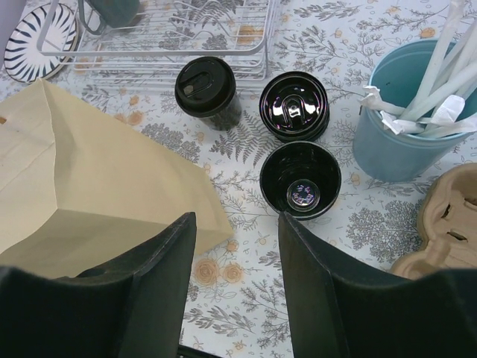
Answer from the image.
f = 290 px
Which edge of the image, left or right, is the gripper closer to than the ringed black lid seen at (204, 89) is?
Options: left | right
right
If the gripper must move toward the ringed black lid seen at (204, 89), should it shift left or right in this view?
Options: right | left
left
